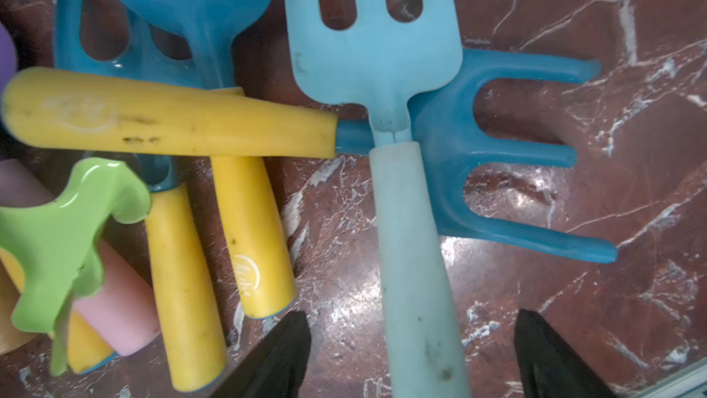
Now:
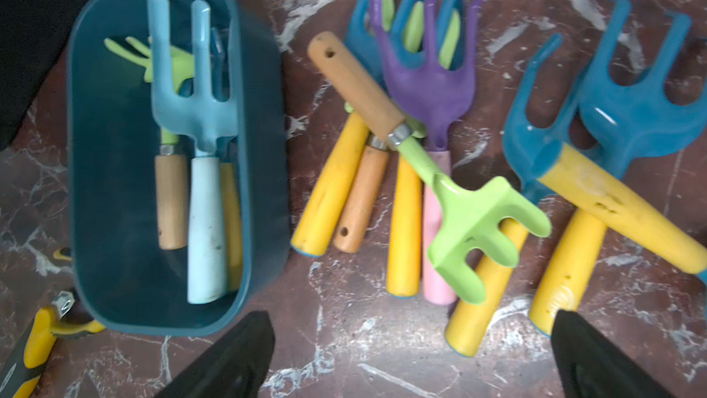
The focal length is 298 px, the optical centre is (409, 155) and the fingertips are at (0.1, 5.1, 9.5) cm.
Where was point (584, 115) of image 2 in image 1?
[136, 9]
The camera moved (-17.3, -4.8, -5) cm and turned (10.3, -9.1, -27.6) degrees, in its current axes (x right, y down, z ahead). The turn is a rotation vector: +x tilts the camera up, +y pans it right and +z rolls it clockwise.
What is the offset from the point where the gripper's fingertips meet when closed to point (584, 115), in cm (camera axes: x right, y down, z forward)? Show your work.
In image 1: (136, 9)
Lens distortion: small
With the camera's turn undone = (136, 9) rotated by (-10.3, 9.1, 27.6) degrees = (296, 2)
Disparity in x = 296 − 584 = -288 px
Pixels from centre = 296 − 409 = -113 px
Depth = (focal length × move right − pixels from centre × move ahead) / disparity = (298 × (-17.3) − (-113) × (-5)) / (-288) = (-5155.4 − 565) / (-288) = -5720.4 / (-288) = 19.9 cm
Right of the camera ≈ 11.7 cm
Down from the camera ≈ -2.5 cm
Offset = (right, down, depth) − fingertips = (11.7, -2.5, 19.9) − (0.1, 5.1, 9.5) = (11.6, -7.6, 10.4) cm
Between the fingers? no
